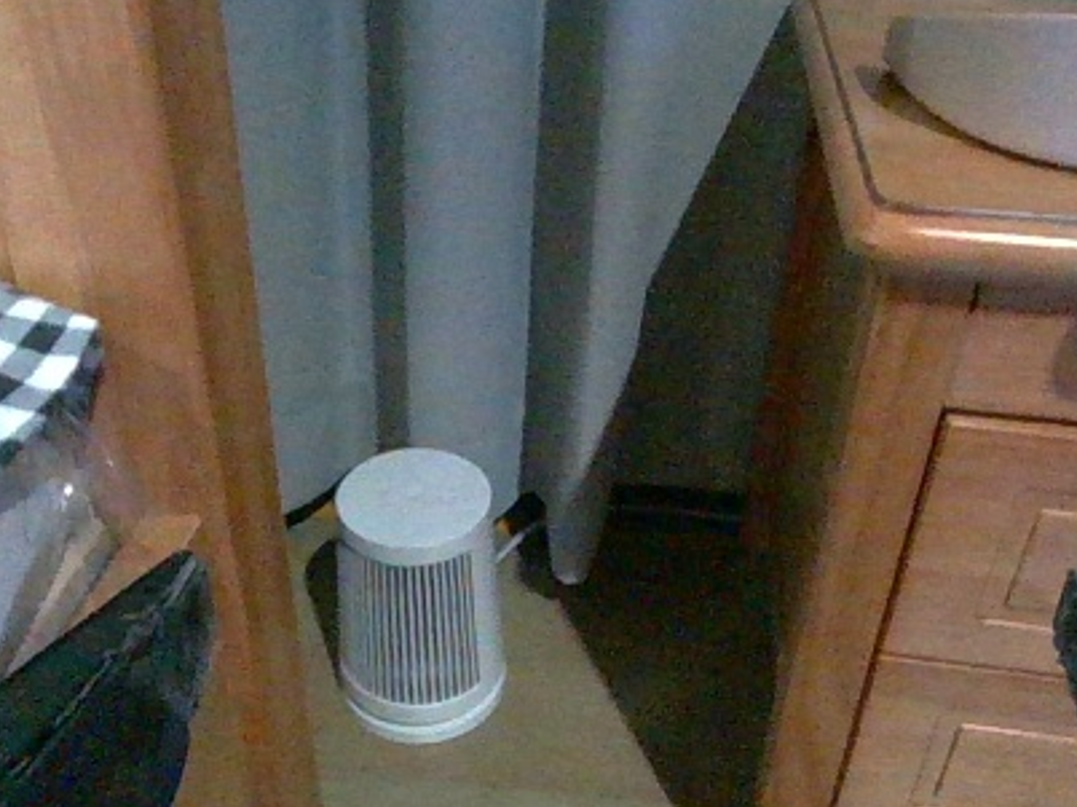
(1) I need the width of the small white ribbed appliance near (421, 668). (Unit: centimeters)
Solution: 11.5 centimetres
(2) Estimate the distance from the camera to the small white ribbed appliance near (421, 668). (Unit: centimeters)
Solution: 80.8 centimetres
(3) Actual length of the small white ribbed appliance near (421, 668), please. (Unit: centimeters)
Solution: 22.6 centimetres
